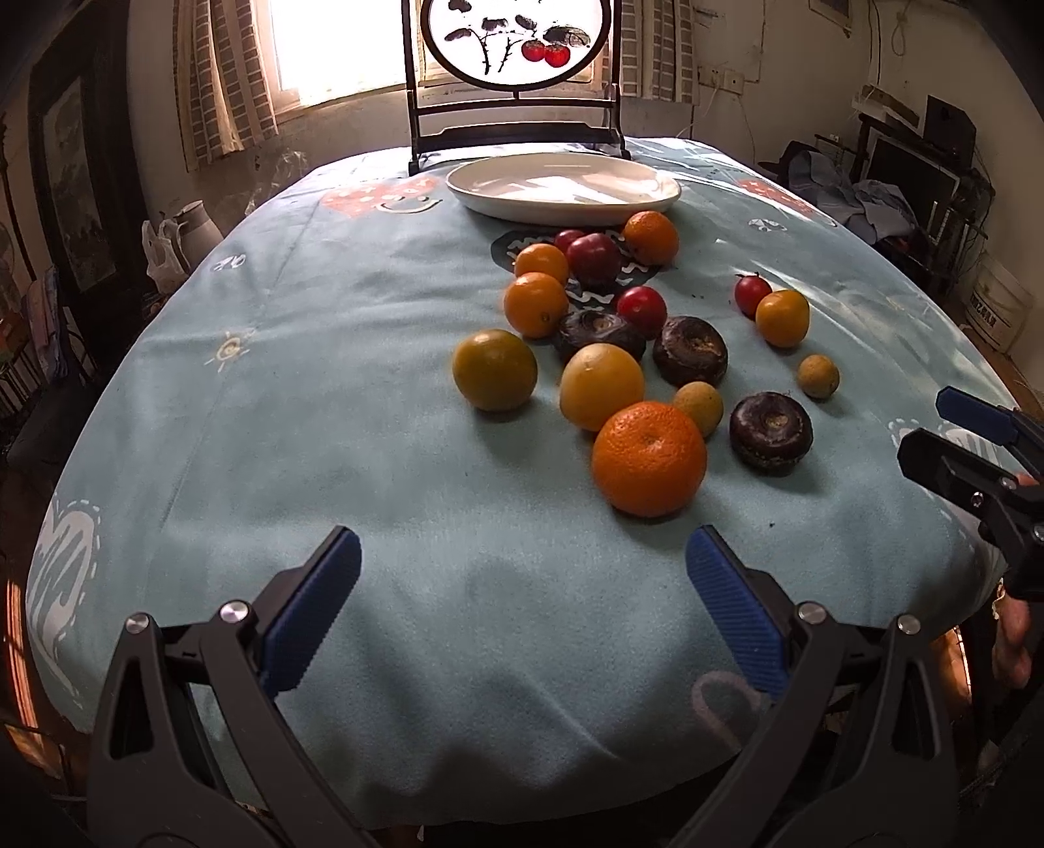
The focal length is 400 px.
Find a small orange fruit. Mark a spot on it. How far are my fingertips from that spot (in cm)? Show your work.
Where the fingertips would meet: pixel (521, 518), depth: about 13.1 cm
Small orange fruit: pixel (650, 451), depth: about 13.6 cm
Forward = object depth - fingertip depth = 13.6 - 13.1 = 0.5 cm
Right of the fingertips: about 4.6 cm
Down from the fingertips: about -2.1 cm
Total distance = sqrt(forward^2 + right^2 + down^2) = sqrt(0.5^2 + 4.6^2 + (-2.1)^2) = 5.1 cm
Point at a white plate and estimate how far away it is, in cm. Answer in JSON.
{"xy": [556, 190], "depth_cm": 41.5}
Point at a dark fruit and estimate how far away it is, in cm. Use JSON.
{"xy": [690, 351], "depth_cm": 19.4}
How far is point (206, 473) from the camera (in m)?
0.16
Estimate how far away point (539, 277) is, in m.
0.22
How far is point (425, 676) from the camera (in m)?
0.10
